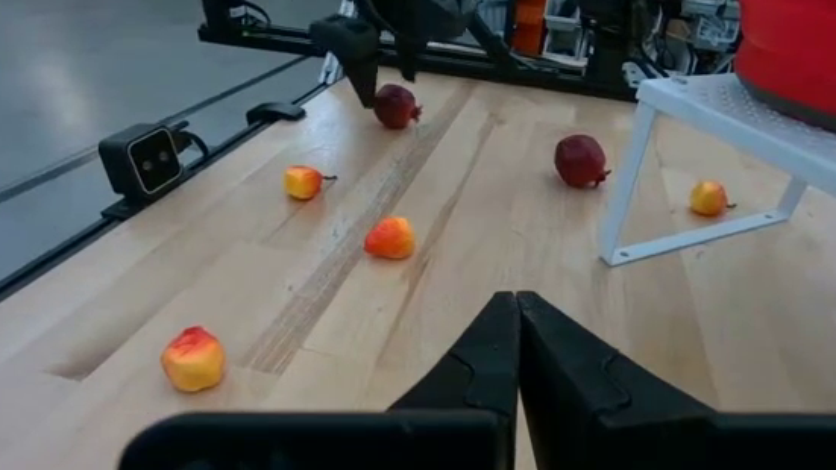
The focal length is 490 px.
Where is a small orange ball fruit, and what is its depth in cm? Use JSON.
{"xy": [194, 360], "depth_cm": 24.1}
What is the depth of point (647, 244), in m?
0.388
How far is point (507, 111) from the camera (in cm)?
62.8
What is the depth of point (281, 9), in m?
3.620
